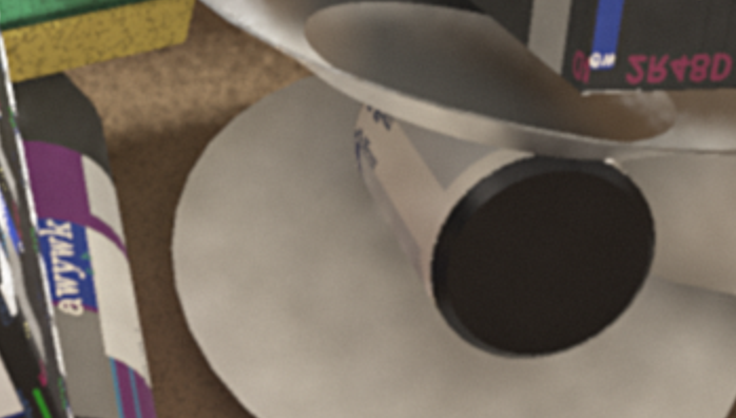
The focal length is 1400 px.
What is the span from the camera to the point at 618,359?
1.718 ft

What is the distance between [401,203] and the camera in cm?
47.7

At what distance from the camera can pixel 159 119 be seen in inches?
22.92

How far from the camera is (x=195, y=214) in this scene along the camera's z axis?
0.529 metres

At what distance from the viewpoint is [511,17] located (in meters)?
0.449

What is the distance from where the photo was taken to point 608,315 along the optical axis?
1.533 ft

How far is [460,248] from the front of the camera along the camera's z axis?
44.2 centimetres

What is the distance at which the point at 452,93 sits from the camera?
0.455 meters
